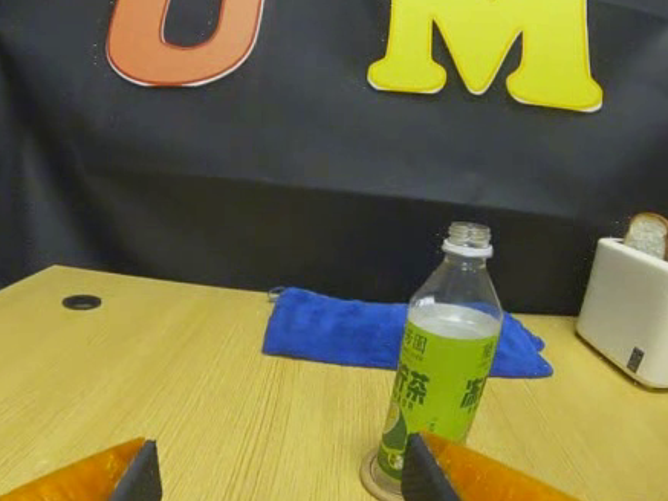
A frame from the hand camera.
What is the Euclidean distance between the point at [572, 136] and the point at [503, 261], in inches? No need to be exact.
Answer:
roughly 9 inches
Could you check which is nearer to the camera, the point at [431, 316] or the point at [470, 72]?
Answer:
The point at [431, 316] is closer to the camera.
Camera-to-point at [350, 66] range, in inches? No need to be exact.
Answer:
I'd say 25 inches.
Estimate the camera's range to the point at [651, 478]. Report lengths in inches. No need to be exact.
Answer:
It's about 12 inches away.
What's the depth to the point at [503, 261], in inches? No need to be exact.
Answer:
About 26 inches from the camera.
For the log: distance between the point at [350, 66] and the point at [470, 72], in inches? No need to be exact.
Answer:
I get 6 inches.
